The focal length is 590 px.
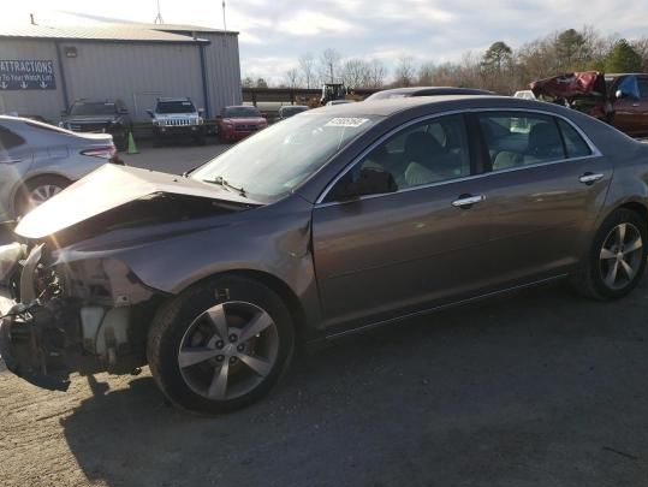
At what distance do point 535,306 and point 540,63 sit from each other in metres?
70.1

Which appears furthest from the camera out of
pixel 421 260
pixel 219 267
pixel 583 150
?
pixel 583 150

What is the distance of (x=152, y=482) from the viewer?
272cm

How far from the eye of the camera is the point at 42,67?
2759cm

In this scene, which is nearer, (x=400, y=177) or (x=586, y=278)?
(x=400, y=177)

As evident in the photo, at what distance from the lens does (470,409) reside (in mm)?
3236

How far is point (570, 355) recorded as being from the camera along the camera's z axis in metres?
3.83

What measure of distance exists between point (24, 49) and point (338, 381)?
2880 cm

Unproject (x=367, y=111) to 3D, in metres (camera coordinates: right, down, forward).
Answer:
(0.29, -0.88, 3.96)

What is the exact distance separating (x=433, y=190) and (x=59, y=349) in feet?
7.56

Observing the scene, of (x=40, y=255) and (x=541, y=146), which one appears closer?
(x=40, y=255)

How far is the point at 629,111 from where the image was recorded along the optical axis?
15.0 metres

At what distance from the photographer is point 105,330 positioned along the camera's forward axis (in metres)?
3.00

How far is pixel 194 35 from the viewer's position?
31.6m

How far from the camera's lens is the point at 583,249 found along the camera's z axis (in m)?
4.45

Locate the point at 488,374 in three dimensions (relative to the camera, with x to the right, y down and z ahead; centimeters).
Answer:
(102, 81, 362)

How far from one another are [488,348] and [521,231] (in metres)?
0.84

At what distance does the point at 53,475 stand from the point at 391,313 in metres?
2.00

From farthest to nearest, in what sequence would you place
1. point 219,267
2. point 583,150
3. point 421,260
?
point 583,150
point 421,260
point 219,267

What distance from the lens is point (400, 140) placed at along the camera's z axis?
373cm

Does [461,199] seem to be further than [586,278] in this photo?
No

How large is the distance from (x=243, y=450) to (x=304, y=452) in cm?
31

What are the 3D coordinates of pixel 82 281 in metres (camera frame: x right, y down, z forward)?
(-1.19, 0.19, 2.97)
